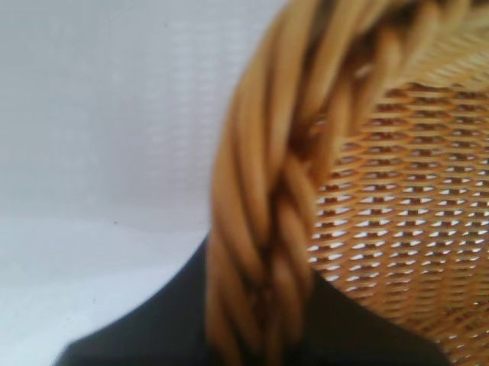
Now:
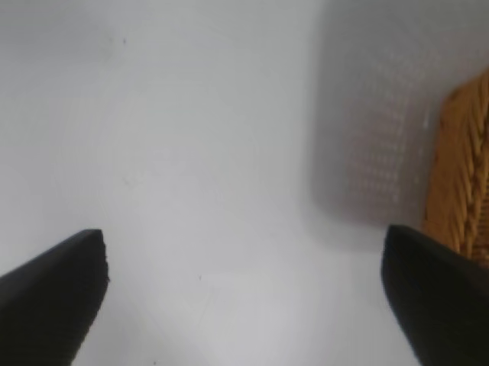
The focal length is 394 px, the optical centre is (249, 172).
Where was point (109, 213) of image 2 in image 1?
out of view
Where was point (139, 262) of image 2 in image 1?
out of view
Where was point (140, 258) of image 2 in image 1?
out of view
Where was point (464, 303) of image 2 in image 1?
on the gripper
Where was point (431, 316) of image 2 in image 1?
on the gripper
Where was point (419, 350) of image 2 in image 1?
on the gripper
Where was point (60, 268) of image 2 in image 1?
on the gripper
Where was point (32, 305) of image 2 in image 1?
on the gripper
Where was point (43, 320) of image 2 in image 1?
on the gripper
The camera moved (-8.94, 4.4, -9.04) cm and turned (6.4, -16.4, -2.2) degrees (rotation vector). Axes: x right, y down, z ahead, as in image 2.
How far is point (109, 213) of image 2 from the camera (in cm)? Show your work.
Same point in image 1: out of view, so can't triangulate
Depth ≈ 28.4 cm
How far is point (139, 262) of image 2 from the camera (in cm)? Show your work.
Same point in image 1: out of view, so can't triangulate
Depth ≈ 29.7 cm
